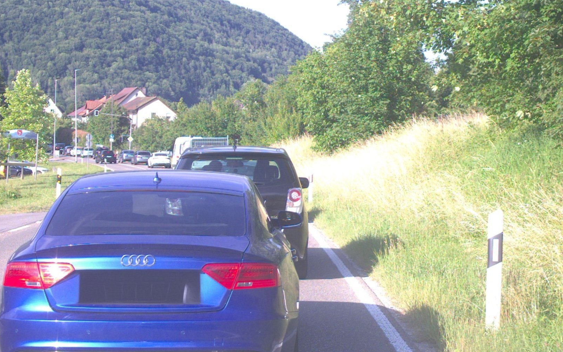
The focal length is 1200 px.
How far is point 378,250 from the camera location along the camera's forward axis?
54.4ft

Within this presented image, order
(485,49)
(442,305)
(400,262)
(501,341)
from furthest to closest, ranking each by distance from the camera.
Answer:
1. (485,49)
2. (400,262)
3. (442,305)
4. (501,341)

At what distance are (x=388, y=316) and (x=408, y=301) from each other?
94 cm

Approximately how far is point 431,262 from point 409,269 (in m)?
1.19

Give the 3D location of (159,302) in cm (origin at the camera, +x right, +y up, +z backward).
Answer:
(-68, -70, -664)

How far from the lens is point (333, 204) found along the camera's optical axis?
30755mm

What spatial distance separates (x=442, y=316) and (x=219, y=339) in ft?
14.4

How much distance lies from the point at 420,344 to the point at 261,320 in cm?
346

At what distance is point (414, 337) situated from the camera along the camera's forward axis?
1017cm

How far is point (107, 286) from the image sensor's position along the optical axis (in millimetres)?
6592

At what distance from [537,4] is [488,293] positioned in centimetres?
1342

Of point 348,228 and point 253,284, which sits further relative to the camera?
point 348,228

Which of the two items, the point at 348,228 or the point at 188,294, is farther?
the point at 348,228

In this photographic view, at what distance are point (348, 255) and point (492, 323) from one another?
7.42m

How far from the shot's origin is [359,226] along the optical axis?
22712mm

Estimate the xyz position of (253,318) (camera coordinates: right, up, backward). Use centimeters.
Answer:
(-15, -78, -660)

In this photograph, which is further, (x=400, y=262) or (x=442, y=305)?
(x=400, y=262)

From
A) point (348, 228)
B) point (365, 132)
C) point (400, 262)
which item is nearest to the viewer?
point (400, 262)

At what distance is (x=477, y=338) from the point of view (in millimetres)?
9118

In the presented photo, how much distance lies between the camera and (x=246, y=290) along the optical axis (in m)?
6.67

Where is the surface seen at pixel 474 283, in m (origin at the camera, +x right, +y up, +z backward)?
(2.04, -1.12, -12.63)

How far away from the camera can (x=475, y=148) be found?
1434 inches

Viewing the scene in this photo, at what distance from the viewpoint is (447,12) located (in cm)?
2730
